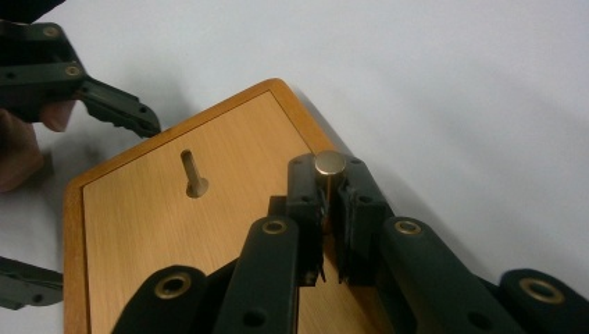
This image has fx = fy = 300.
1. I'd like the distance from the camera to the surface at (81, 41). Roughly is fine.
From the lens, the surface at (81, 41) is about 293 mm away.
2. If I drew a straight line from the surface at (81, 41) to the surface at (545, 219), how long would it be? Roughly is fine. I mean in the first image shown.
Measured in 3D, the distance from the surface at (81, 41) to the surface at (545, 219) is 379 mm.
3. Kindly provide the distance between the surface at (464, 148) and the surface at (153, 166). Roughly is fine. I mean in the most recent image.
Straight-line distance, the surface at (464, 148) to the surface at (153, 166): 136 mm.
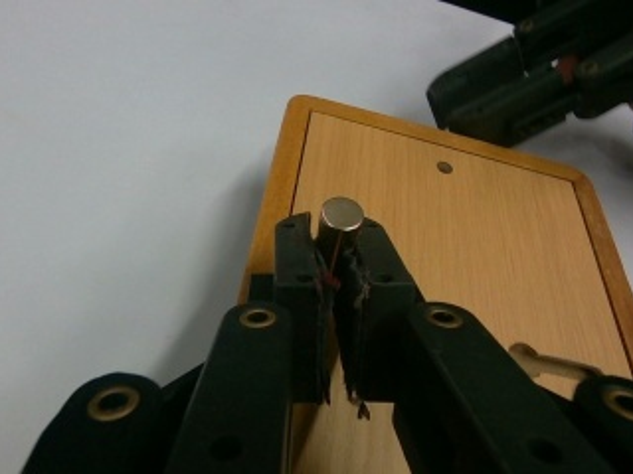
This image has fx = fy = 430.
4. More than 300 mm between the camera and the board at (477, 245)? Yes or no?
no
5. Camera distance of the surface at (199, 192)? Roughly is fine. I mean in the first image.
The z-distance from the camera to the surface at (199, 192) is 119 mm.
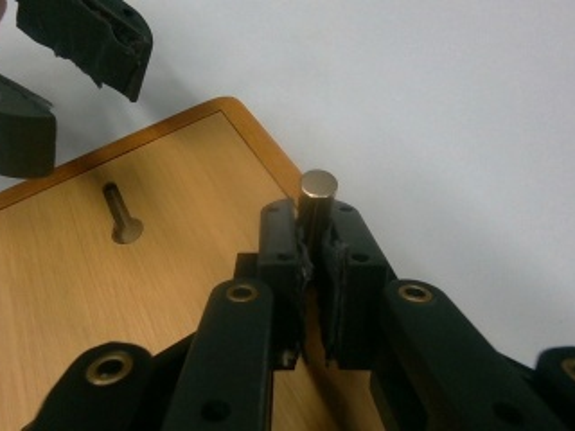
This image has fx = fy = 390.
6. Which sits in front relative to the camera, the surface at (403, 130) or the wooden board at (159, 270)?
Between the surface at (403, 130) and the wooden board at (159, 270), the one closer to the camera is the wooden board at (159, 270).
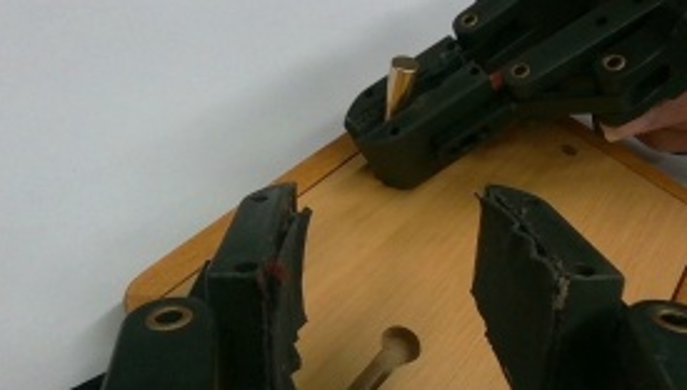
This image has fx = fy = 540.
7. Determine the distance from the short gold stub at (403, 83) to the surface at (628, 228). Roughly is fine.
The segment joining the short gold stub at (403, 83) and the surface at (628, 228) has a length of 90 mm.
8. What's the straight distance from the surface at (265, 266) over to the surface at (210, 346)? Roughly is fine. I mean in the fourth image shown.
Measured in 3D, the distance from the surface at (265, 266) to the surface at (210, 346) is 15 mm.
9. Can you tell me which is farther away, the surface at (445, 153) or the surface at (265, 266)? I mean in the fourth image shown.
Between the surface at (445, 153) and the surface at (265, 266), the object deeper in the scene is the surface at (445, 153).
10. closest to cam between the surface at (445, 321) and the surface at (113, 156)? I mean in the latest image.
Between the surface at (113, 156) and the surface at (445, 321), the nearer to the camera turns out to be the surface at (445, 321).
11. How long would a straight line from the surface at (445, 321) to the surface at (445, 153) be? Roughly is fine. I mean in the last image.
Measured in 3D, the distance from the surface at (445, 321) to the surface at (445, 153) is 50 mm.
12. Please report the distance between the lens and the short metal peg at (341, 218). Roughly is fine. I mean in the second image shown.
The photo places the short metal peg at (341, 218) at a depth of 86 mm.
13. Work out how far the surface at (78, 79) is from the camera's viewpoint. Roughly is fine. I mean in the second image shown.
The depth of the surface at (78, 79) is 213 mm.
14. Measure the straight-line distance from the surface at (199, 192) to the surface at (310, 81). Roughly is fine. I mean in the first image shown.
Taking depth into account, the surface at (199, 192) and the surface at (310, 81) are 95 mm apart.
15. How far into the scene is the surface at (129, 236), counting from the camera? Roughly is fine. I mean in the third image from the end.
From the look of it, the surface at (129, 236) is 160 mm from the camera.
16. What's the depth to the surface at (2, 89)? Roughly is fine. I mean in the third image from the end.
The surface at (2, 89) sits 199 mm from the camera.
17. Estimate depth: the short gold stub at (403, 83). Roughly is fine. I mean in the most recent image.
The distance between the camera and the short gold stub at (403, 83) comes out to 164 mm.
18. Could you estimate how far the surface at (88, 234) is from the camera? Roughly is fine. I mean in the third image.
The depth of the surface at (88, 234) is 129 mm.
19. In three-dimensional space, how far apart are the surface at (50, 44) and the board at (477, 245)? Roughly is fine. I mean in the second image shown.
Between the surface at (50, 44) and the board at (477, 245), the distance is 245 mm.
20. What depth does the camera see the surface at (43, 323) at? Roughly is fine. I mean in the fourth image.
Measured from the camera, the surface at (43, 323) is 143 mm away.
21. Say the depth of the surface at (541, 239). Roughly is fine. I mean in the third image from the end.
The estimated depth of the surface at (541, 239) from the camera is 140 mm.
